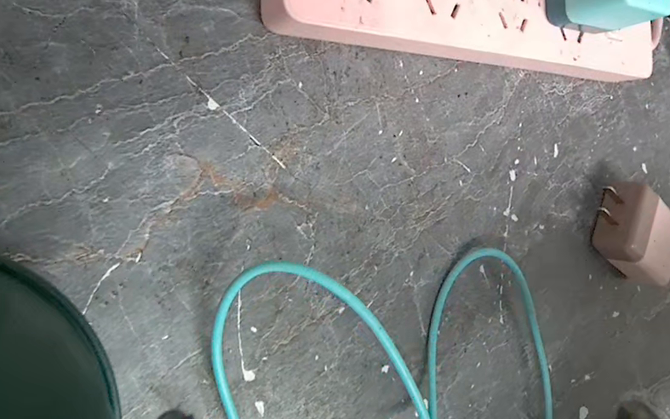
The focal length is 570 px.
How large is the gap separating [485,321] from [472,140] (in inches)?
3.24

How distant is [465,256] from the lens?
27.2 cm

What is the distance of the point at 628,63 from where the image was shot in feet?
0.952

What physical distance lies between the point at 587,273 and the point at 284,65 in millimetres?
207

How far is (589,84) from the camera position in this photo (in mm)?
316

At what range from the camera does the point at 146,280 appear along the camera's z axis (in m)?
0.207

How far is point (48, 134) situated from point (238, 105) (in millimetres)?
62

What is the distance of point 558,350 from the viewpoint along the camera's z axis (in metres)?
0.305

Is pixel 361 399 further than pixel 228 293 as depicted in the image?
Yes

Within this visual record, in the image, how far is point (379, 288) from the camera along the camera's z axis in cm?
25.1

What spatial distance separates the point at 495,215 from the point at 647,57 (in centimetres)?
12.8

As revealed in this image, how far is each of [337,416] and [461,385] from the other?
0.065 m

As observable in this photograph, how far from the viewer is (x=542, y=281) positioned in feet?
0.981

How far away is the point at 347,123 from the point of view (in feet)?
0.790

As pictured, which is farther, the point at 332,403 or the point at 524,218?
the point at 524,218

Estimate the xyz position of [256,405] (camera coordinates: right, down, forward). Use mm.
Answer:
(-27, 65, 228)

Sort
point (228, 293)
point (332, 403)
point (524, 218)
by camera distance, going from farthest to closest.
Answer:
1. point (524, 218)
2. point (332, 403)
3. point (228, 293)

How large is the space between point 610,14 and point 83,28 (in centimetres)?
21.3

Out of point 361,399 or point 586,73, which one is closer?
point 361,399

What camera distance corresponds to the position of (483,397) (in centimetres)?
28.1

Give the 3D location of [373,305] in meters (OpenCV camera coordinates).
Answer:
(0.018, 0.036, 0.250)

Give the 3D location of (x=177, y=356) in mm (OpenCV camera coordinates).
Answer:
(-52, 45, 213)

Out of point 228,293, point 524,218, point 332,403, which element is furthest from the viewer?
point 524,218
